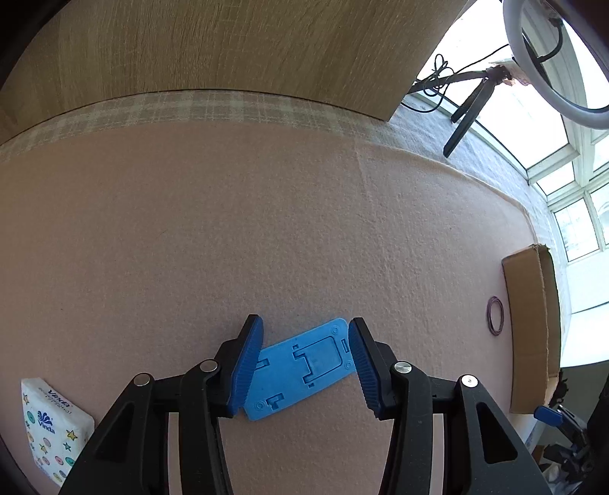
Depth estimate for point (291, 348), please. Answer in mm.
121 mm.
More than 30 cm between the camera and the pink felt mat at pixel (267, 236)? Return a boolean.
False
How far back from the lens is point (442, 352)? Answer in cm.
16.6 cm.
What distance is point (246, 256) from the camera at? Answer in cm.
13.4 cm.
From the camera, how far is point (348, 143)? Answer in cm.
19.3 cm.
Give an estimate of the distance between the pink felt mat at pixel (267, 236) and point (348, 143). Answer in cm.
12.2 cm.
